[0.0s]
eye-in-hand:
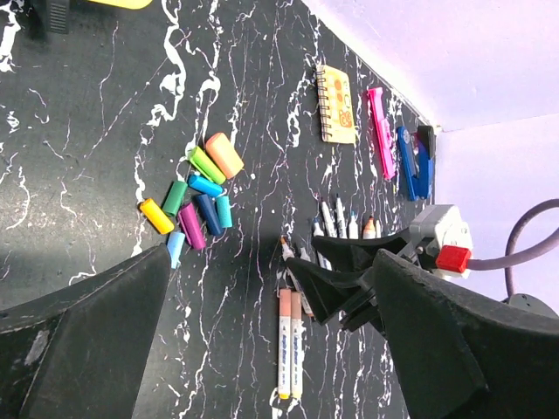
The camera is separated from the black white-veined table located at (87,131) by 247mm.
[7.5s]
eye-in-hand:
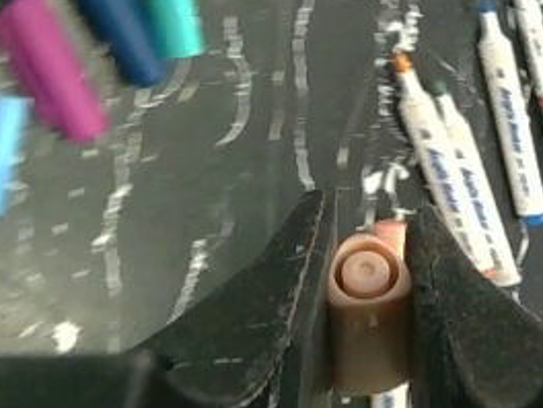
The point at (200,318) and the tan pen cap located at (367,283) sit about 31mm from each other.
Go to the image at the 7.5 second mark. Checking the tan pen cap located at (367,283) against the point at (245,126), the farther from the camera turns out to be the point at (245,126).
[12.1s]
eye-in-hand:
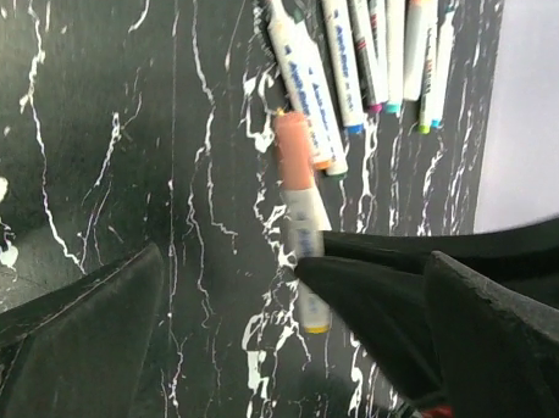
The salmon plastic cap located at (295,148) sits 184mm from the camera.
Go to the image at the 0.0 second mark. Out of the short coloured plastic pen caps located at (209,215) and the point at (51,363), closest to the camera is the point at (51,363).
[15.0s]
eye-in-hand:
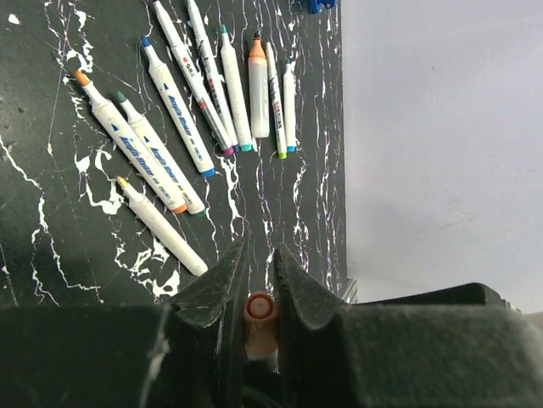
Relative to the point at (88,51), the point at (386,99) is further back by 450mm.
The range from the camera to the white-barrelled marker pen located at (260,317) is 118mm.
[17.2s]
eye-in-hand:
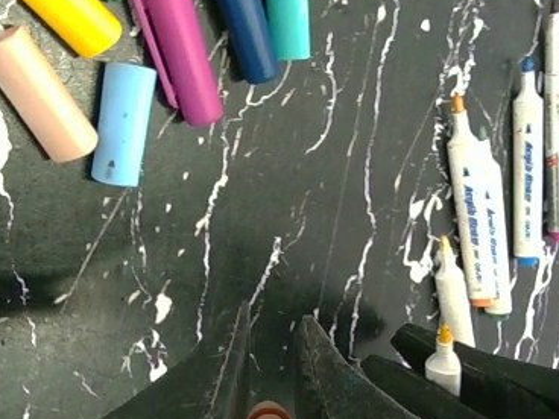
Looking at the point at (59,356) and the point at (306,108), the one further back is the point at (306,108).
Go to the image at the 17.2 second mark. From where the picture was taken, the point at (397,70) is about 228mm away.
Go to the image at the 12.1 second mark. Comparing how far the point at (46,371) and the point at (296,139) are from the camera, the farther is the point at (296,139).
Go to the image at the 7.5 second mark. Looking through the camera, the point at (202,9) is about 245mm away.
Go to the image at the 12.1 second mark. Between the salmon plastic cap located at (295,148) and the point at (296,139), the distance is 3mm.
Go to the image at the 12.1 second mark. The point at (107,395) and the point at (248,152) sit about 149mm from each other.
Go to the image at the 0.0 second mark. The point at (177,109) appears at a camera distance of 304mm.
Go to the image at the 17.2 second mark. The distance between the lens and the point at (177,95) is 163mm.
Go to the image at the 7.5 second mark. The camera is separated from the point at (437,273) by 103mm.
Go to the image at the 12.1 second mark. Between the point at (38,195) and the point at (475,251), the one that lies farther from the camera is the point at (475,251).
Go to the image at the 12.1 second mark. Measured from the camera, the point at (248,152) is 241mm away.
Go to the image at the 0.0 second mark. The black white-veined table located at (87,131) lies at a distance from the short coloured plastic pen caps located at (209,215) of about 120mm.
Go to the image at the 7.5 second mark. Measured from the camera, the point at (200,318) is 93mm away.
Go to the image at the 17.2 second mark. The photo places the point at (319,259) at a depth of 221mm.
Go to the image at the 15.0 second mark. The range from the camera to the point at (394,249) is 700mm.
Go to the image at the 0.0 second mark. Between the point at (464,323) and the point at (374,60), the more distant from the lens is the point at (374,60).
